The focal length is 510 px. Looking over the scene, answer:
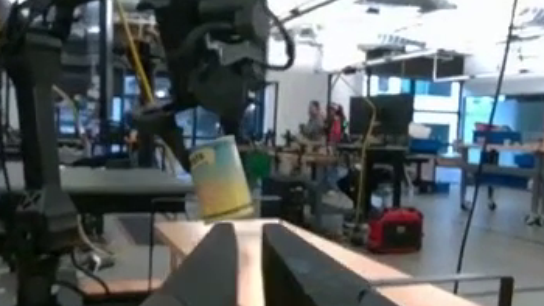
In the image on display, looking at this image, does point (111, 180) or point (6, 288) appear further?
point (111, 180)

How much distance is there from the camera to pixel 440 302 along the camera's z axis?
439 millimetres

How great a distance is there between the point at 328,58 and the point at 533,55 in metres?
2.232

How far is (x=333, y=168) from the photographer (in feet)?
16.151

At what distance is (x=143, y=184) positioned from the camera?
1.139 metres

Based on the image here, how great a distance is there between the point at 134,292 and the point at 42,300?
0.143 metres

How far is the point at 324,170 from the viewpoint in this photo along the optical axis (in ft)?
16.105

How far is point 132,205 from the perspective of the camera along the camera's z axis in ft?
3.589

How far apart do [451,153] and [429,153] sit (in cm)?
27.4

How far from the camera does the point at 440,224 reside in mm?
5082

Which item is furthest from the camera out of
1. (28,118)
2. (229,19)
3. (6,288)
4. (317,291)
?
(6,288)

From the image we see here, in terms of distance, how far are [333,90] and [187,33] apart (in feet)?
15.900

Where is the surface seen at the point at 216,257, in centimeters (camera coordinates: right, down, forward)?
(-1.0, 1.8, 8.5)

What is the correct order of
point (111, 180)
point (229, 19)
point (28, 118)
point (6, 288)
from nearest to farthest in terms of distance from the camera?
point (229, 19)
point (28, 118)
point (6, 288)
point (111, 180)

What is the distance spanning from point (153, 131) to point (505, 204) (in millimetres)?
5910

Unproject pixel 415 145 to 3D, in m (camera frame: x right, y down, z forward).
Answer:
(1.445, -0.078, 5.376)

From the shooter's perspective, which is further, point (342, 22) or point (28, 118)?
point (342, 22)

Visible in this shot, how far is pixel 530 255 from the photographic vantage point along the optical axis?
4.378 meters

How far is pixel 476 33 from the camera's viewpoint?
5.623 m

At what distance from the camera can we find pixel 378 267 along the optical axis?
53.7cm

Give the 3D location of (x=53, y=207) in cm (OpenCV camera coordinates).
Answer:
(-29.6, 7.4, 64.8)

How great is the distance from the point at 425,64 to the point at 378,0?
83.9 centimetres

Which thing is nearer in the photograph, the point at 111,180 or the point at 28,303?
the point at 28,303
